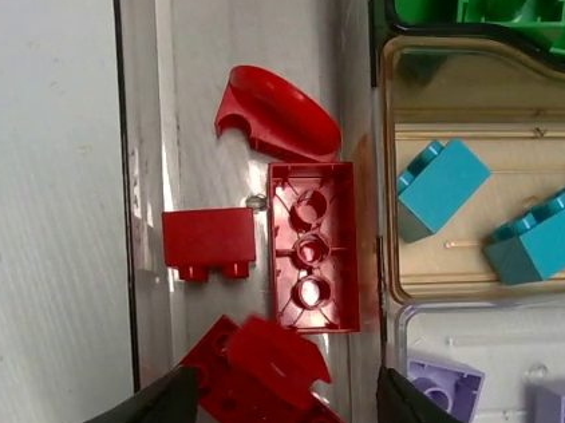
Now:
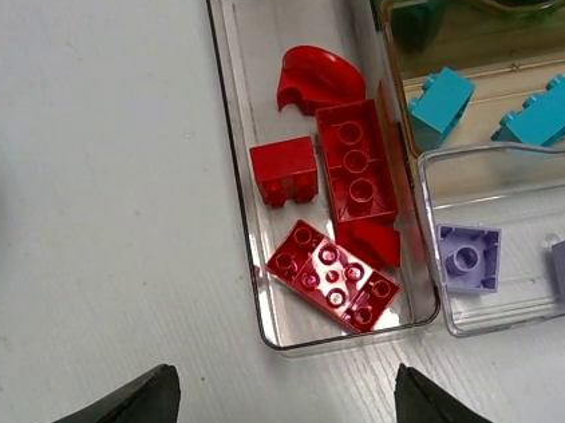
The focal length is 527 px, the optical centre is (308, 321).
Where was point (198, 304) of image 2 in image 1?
[74, 399]
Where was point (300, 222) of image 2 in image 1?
[225, 321]
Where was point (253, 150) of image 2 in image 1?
[168, 216]
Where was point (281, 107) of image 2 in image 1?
[221, 133]
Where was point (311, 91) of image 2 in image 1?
[264, 127]
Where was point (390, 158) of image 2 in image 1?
[360, 251]
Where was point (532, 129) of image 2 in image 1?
[551, 250]
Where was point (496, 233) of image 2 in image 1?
[477, 378]
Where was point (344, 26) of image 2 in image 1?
[326, 25]
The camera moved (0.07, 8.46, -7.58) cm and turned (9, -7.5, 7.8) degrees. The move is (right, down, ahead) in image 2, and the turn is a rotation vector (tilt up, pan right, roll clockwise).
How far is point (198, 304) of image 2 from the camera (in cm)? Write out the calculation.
Match in image 1: (74, 399)
Lens distortion: small
With the camera's turn undone = (74, 399) rotated by (-9, 7.5, -7.8) degrees = (163, 507)
Parallax in y = 507 - 304 = 203 px
Pixels from centre = 507 - 321 = 186 px
Depth = (focal length × move down - pixels from centre × move ahead) / parallax = (527 × 8.46 - 186 × (-7.58)) / 203 = (4458.42 - (-1409.88)) / 203 = 5868.3 / 203 = 28.9 cm
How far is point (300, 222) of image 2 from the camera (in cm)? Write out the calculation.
Match in image 1: (225, 321)
Lens distortion: small
With the camera's turn undone = (225, 321) rotated by (-9, 7.5, -7.8) degrees = (300, 410)
Parallax in y = 410 - 222 = 188 px
Pixels from centre = 410 - 321 = 89 px
Depth = (focal length × move down - pixels from centre × move ahead) / parallax = (527 × 8.46 - 89 × (-7.58)) / 188 = (4458.42 - (-674.62)) / 188 = 5133.04 / 188 = 27.3 cm
